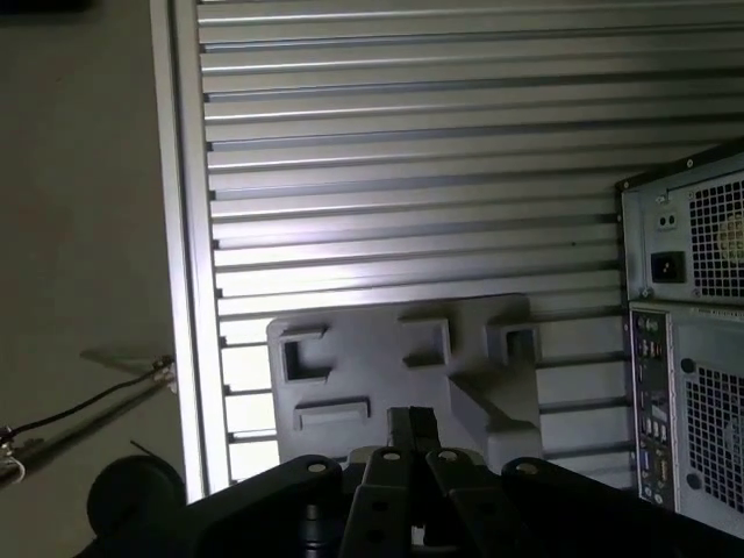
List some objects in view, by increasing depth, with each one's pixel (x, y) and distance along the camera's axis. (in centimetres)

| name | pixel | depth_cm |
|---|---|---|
| computer tower | [681, 222] | 33.4 |
| gray plastic board | [337, 374] | 37.2 |

